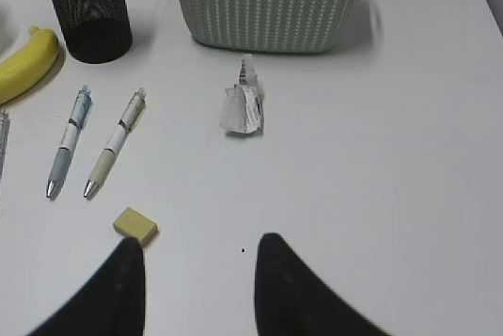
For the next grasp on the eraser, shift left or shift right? left
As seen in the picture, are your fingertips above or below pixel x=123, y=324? In the picture, the fingertips are above pixel x=123, y=324.
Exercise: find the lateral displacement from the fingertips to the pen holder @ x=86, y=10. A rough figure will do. From here, 11 centimeters left.
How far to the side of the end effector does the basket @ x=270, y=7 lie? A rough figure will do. From here, 8 centimeters right.
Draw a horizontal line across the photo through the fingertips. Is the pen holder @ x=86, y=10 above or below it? The pen holder @ x=86, y=10 appears above the fingertips in the photo.
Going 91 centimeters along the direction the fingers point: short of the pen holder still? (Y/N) N.
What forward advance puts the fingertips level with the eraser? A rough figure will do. About 23 centimeters, forward only.
